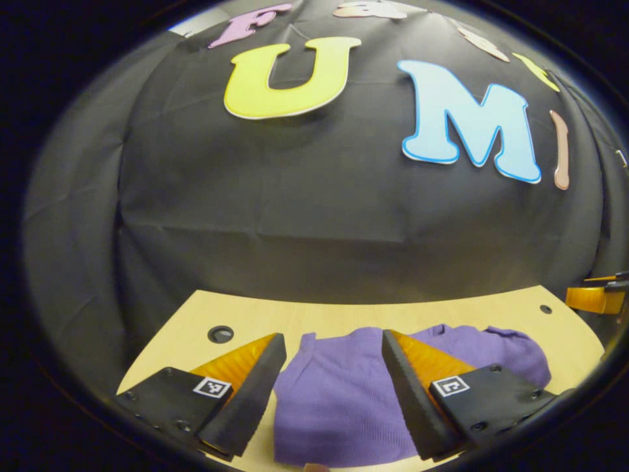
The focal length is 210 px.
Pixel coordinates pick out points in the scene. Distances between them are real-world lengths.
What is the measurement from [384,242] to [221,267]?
0.430 metres

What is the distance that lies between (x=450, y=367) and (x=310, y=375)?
27.5cm

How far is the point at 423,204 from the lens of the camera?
1.255ft

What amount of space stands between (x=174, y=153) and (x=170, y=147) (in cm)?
3.7

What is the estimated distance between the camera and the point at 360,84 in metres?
0.318

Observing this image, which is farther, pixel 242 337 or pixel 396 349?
pixel 242 337

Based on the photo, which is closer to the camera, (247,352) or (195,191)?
(247,352)

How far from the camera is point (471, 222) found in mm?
371

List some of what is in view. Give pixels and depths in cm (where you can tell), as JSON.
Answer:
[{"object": "purple garment", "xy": [340, 400]}, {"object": "light wooden worktop", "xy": [333, 314], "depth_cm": 44.3}]

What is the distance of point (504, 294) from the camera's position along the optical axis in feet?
1.402

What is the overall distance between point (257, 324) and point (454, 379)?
0.420 meters

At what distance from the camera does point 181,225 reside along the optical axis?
0.508m

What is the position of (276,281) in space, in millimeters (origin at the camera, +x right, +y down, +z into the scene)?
(-99, 130, 515)

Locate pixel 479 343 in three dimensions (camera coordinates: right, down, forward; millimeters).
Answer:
(336, 255, 274)

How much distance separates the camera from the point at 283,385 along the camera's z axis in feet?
0.805

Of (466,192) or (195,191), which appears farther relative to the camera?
(195,191)

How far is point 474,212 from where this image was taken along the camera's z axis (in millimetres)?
362

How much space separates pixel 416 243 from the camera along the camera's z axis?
416 millimetres
